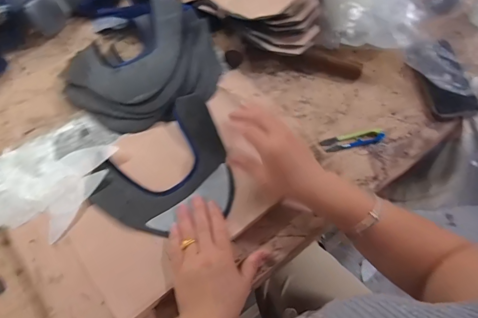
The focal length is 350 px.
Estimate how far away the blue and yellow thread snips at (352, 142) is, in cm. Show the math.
Edge pixels: (321, 147), (385, 134)
True span ≈ 9.7 cm
Apparent span = √((385 - 321)² + (147 - 134)²) = 65 px
Distance = focal length × true span / apparent span = 350 × 9.7 / 65 = 52.2 cm
